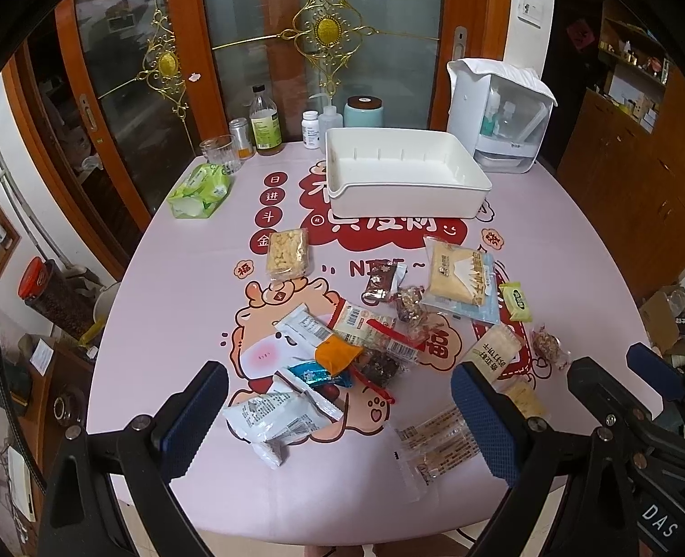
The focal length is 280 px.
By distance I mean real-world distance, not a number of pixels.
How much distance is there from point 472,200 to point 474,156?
8.86 inches

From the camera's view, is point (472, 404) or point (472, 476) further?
point (472, 476)

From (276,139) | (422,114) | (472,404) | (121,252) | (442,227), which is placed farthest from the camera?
(121,252)

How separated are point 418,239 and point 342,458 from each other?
0.38 m

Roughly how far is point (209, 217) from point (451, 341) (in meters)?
0.53

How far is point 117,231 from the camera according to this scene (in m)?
1.04

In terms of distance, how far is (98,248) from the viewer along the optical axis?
3.102ft

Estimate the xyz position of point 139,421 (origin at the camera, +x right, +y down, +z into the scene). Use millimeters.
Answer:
(-62, 43, 60)

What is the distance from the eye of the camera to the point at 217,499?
24.3cm

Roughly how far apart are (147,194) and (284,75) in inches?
27.84

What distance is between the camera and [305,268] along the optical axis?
0.43m

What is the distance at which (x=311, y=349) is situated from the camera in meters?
0.37

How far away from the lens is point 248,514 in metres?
0.23

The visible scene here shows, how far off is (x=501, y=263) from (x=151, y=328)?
0.64 m

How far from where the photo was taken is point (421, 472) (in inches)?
9.76

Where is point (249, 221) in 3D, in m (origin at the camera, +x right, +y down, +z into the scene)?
(-0.186, -0.115, 0.531)

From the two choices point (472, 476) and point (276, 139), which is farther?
point (276, 139)

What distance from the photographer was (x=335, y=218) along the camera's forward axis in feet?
1.74

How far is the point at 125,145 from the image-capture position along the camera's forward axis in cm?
67.9

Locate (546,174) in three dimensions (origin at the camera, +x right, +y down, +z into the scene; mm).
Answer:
(673, -345, 690)

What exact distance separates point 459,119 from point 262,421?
766mm

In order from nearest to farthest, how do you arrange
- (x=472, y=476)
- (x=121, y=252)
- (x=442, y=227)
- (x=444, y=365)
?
(x=472, y=476) → (x=444, y=365) → (x=442, y=227) → (x=121, y=252)

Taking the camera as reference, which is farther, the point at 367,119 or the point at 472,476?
the point at 367,119
